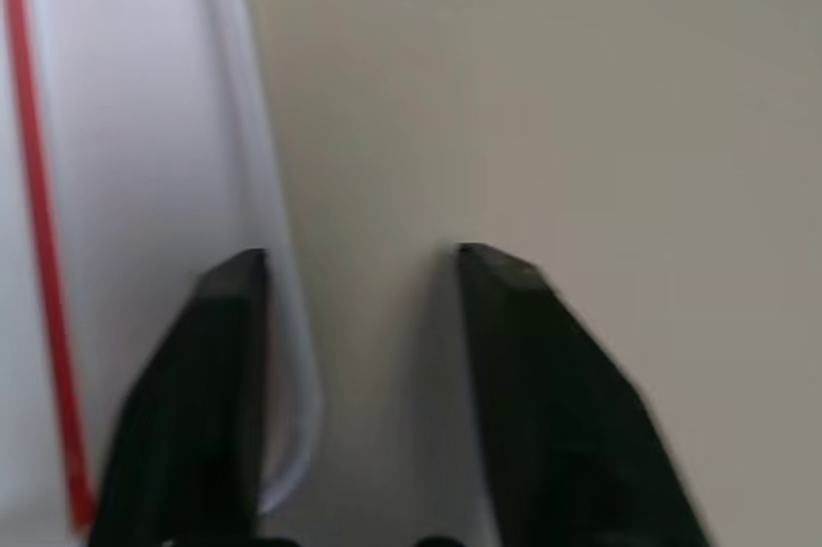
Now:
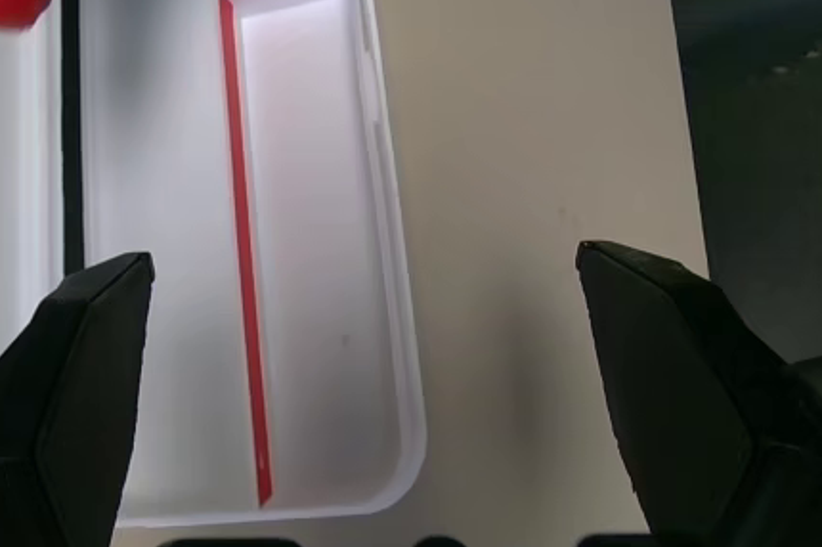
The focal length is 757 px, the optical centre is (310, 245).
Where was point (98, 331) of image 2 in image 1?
on the gripper
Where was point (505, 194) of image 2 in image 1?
out of view
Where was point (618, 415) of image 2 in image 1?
on the gripper
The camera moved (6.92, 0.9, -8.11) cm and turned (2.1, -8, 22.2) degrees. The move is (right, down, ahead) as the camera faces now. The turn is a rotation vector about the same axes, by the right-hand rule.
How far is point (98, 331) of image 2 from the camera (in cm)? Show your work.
In image 1: it moves with the camera, so can't triangulate
Depth: about 9.9 cm
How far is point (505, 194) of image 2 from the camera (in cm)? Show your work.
In image 1: out of view, so can't triangulate
Depth: about 18.4 cm
